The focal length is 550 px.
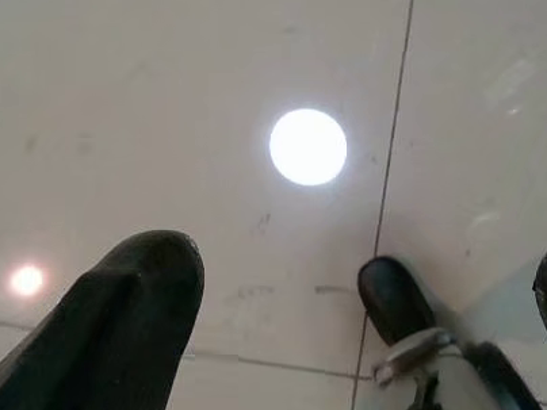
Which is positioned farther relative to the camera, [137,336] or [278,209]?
[278,209]

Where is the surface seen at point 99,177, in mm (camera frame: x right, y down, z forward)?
(-215, -33, 706)

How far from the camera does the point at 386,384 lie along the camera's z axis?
34.5 cm

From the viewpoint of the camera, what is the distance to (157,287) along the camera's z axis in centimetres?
8.5

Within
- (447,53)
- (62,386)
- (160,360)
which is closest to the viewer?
(62,386)

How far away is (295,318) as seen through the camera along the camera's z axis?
686 millimetres

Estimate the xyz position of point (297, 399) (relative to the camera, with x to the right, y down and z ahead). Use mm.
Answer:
(29, 243, 687)

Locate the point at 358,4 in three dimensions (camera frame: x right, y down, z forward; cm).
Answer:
(10.3, -24.4, 66.4)

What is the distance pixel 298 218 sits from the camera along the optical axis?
684 mm

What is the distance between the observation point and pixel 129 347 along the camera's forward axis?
7.5cm

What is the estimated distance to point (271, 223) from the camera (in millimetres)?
687

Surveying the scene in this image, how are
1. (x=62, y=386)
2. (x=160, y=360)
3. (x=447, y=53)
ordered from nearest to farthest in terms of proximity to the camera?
1. (x=62, y=386)
2. (x=160, y=360)
3. (x=447, y=53)

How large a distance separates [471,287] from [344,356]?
180mm

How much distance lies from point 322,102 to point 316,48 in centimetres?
6.7

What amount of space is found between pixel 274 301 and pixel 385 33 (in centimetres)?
35.7

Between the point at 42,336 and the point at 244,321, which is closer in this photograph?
the point at 42,336

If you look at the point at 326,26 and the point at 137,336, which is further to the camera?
the point at 326,26

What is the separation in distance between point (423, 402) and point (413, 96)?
456 mm

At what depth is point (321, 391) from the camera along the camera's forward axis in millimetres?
684

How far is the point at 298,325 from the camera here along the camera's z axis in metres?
0.69

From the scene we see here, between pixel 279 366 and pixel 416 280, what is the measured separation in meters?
0.20

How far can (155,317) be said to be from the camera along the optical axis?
8.3 cm

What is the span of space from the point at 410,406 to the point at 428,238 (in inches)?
15.80
